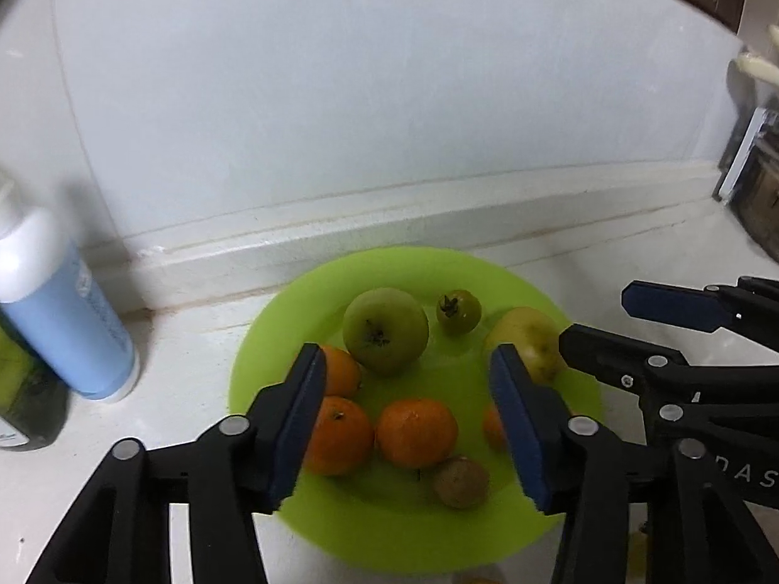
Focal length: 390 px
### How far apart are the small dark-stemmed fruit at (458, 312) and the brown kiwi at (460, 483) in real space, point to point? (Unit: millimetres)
Approx. 108 mm

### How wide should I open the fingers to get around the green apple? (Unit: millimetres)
Approx. 50 mm

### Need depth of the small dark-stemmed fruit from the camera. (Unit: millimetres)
Approx. 240 mm

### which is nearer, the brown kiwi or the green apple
The brown kiwi

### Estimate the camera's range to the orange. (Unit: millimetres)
Approx. 167 mm

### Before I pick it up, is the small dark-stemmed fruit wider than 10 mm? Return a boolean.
True

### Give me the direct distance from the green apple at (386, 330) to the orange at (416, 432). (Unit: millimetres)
Approx. 59 mm

